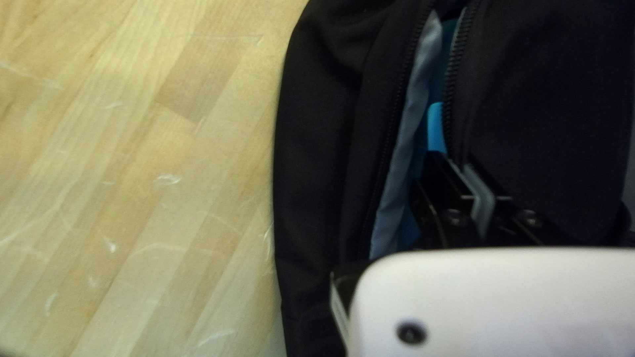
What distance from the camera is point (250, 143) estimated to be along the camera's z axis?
0.710 ft

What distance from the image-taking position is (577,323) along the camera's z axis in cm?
6.5

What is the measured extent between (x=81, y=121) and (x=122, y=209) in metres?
0.048

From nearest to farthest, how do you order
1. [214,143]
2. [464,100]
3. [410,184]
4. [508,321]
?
1. [508,321]
2. [464,100]
3. [410,184]
4. [214,143]

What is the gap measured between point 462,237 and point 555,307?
0.038m

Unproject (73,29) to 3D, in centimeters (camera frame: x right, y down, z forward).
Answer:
(-10.7, -6.4, 15.7)

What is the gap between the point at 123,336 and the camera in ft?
0.632

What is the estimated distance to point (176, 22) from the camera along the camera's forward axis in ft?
0.593

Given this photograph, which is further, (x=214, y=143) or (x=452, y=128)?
(x=214, y=143)

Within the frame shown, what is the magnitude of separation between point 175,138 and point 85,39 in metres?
0.060

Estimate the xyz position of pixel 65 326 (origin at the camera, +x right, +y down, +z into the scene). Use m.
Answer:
(-0.124, 0.077, 0.176)

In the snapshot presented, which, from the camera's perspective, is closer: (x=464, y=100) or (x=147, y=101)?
(x=464, y=100)

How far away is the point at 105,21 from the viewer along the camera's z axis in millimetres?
163

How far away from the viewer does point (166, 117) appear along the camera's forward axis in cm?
18.6

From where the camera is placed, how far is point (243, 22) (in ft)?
0.660

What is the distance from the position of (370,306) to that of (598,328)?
4.1 cm

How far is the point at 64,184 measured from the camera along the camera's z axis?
165 mm

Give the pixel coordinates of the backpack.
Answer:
[535, 99]
